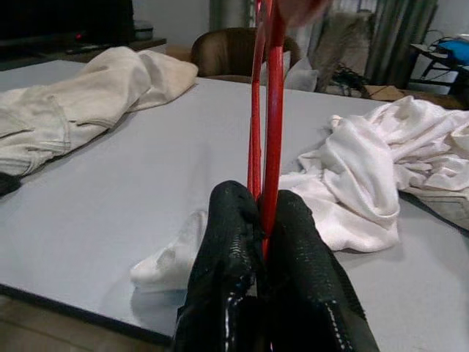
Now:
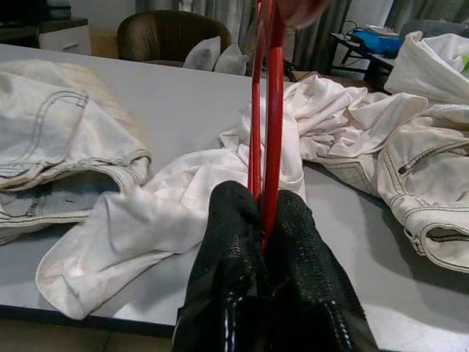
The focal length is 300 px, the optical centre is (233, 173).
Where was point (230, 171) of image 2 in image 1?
[316, 199]
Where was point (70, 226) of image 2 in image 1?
hidden
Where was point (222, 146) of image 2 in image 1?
[302, 169]
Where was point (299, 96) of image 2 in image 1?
[389, 119]
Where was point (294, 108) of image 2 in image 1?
[386, 133]
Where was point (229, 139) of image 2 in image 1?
[309, 162]
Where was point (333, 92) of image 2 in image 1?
[432, 116]
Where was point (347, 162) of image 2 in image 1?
[449, 196]
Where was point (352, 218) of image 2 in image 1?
[458, 264]
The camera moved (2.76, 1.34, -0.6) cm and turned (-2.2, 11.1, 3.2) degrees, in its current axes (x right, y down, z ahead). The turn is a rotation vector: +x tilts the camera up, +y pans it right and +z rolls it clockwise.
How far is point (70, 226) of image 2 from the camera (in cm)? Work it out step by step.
Match in image 1: hidden, so can't triangulate
Depth by eye: about 25.7 cm
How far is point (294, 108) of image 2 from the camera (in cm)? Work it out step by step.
Match in image 1: (386, 133)
Lens distortion: small
Without the rotation = (386, 133) rotated by (2.2, -11.1, -3.2) degrees = (317, 118)
Disparity in x = 317 - 294 = 23 px
Pixels from centre = 317 - 233 = 84 px
Depth = (focal length * move right - pixels from centre * move ahead) / disparity = (300 * 2.76 - 84 * (-0.6)) / 23 = (828 - (-50.4)) / 23 = 878.4 / 23 = 38.2 cm
